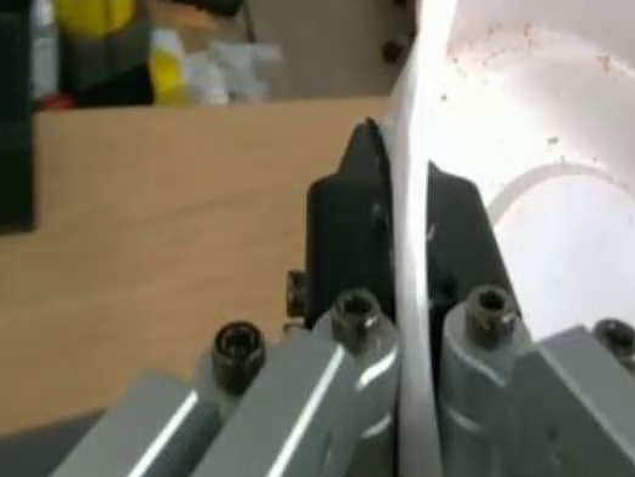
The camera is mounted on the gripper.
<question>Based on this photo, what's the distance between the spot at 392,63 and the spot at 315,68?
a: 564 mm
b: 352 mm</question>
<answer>b</answer>
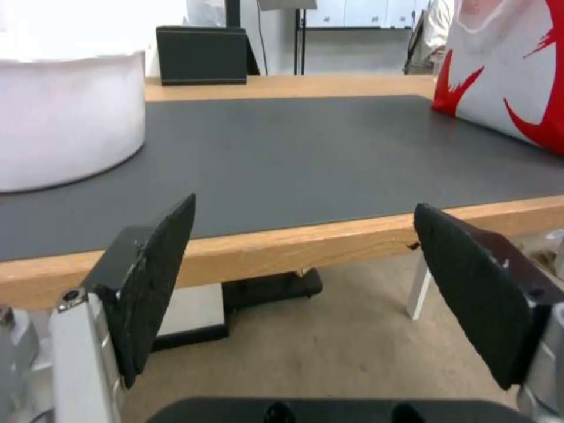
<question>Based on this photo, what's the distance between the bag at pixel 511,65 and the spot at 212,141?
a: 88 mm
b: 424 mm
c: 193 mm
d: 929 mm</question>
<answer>b</answer>
